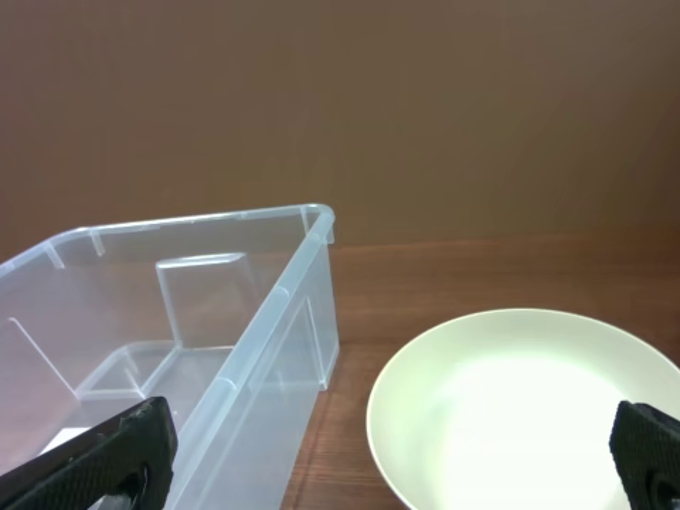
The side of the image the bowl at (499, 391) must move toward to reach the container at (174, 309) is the left.
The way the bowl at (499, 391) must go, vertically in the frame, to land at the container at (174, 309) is up.
